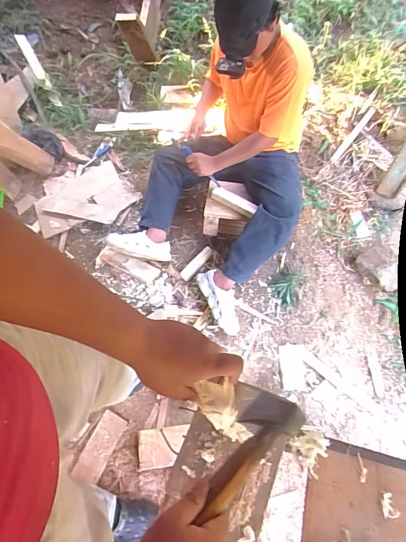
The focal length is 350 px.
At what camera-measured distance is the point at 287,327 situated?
1.501m

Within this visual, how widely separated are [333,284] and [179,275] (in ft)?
2.247

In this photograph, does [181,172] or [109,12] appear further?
[109,12]

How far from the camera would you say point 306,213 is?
165.3 cm

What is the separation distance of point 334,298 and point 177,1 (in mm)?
1852

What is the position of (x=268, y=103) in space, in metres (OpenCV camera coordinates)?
(0.243, -0.623, 1.320)

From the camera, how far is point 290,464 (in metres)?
1.255

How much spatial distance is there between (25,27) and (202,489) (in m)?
2.565

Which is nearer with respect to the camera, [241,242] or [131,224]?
[241,242]

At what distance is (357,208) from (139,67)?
136.5cm

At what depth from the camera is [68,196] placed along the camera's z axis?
1.706 meters

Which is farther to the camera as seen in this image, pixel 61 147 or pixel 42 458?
pixel 61 147

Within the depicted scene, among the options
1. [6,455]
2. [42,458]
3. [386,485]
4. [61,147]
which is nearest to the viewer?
[6,455]

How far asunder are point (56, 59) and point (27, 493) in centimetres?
234.9

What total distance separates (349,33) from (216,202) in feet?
3.991

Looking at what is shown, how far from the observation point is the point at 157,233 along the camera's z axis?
1.495 meters

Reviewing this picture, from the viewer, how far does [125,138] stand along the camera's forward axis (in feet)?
6.121

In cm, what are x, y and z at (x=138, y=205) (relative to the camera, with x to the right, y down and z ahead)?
(-30.4, -30.7, 166.3)

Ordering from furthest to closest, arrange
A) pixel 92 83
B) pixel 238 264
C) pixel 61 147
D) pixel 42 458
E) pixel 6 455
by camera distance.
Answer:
pixel 92 83, pixel 61 147, pixel 238 264, pixel 42 458, pixel 6 455

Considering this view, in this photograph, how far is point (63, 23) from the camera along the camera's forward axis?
6.842ft

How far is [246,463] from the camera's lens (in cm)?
42.9

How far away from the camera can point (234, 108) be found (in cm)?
143.0

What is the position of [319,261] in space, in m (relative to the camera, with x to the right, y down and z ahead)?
(0.526, -0.044, 1.599)
